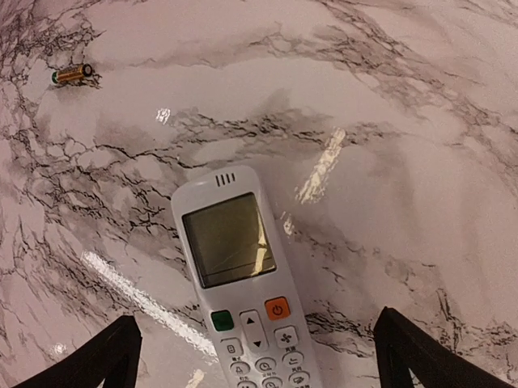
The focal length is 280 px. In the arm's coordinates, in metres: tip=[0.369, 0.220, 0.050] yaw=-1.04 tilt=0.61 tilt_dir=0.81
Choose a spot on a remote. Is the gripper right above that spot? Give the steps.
Remote: at (241, 276)
Going straight down, the gripper lands at: (267, 313)
Error right in the image ~ -0.011 m
Error up in the image ~ 0.016 m
Image right, in the arm's axes = (cos(yaw), sin(yaw)) = (cos(-1.04), sin(-1.04)) = (0.506, -0.862)
Image up, in the arm's axes = (-sin(yaw), cos(yaw)) = (0.862, 0.506)
Move = error right * image right + error up * image up = -0.011 * (0.506, -0.862) + 0.016 * (0.862, 0.506) = (0.008, 0.018) m
Goal = tip + move = (0.369, 0.220) + (0.008, 0.018) = (0.377, 0.238) m
Distance to move = sqrt(0.008**2 + 0.018**2) = 0.01970 m
Lined up (within 0.02 m)? 0.01970 < 0.02, so yes
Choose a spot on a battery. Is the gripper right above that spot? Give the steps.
Battery: at (78, 72)
Going straight down, the gripper lands at: (267, 313)
Error right in the image ~ -0.145 m
Error up in the image ~ 0.152 m
Image right, in the arm's axes = (cos(yaw), sin(yaw)) = (cos(-1.04), sin(-1.04)) = (0.506, -0.862)
Image up, in the arm's axes = (-sin(yaw), cos(yaw)) = (0.862, 0.506)
Move = error right * image right + error up * image up = -0.145 * (0.506, -0.862) + 0.152 * (0.862, 0.506) = (0.058, 0.202) m
Goal = tip + move = (0.369, 0.220) + (0.058, 0.202) = (0.427, 0.422) m
Distance to move = sqrt(0.058**2 + 0.202**2) = 0.210 m
Lined up (within 0.02 m)? 0.210 >= 0.02, so no
